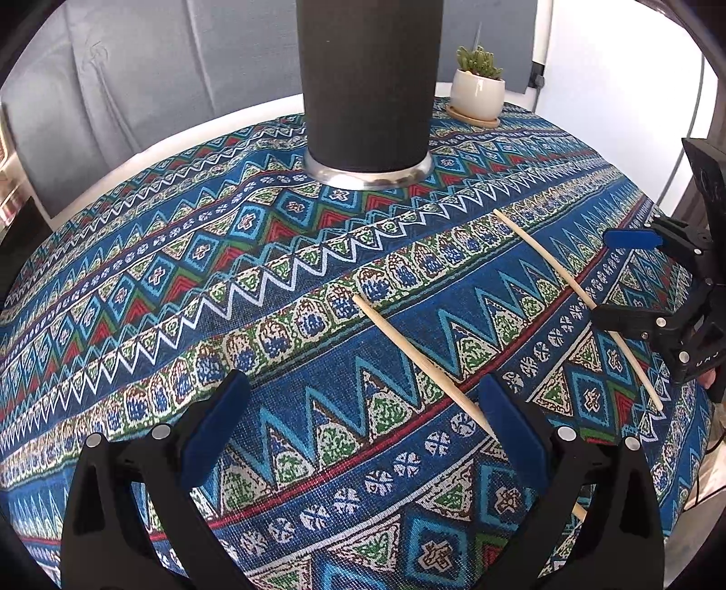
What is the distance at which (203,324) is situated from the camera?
13.1cm

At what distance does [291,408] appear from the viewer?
10.9cm

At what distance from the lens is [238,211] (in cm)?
18.1

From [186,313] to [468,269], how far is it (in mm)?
164

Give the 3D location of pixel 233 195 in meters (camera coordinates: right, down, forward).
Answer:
(-0.104, -0.081, 0.199)

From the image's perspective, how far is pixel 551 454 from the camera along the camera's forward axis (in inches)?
2.22

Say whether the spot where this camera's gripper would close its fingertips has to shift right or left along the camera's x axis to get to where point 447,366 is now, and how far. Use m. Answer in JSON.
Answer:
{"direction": "right", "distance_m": 0.039}

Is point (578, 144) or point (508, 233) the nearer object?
point (508, 233)

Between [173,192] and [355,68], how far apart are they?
0.671ft

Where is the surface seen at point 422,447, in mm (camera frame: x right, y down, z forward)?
(25, 61, 99)

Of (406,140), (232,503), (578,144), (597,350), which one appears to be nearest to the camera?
(232,503)

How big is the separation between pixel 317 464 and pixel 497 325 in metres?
0.108

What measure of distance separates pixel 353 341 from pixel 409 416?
43 mm

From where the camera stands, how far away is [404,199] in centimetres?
19.3

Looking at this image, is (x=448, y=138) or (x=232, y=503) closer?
(x=232, y=503)

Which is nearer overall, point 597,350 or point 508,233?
point 597,350

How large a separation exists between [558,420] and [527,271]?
9.3 centimetres

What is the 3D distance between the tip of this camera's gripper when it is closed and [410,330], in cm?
2.9

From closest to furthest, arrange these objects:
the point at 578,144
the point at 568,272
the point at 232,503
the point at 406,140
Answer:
the point at 232,503, the point at 568,272, the point at 406,140, the point at 578,144

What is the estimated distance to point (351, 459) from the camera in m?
0.097

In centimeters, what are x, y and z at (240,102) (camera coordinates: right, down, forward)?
(-19.7, -31.3, 34.4)

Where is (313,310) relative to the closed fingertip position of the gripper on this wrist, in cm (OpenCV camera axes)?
(-2.4, -2.7, 0.6)

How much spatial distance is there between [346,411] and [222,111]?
1.541ft

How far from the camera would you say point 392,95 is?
0.149 metres

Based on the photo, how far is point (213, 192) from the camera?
208 mm

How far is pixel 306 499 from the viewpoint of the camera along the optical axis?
87 mm

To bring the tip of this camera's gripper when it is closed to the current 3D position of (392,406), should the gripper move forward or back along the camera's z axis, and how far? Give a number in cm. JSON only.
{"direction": "back", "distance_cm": 2.1}
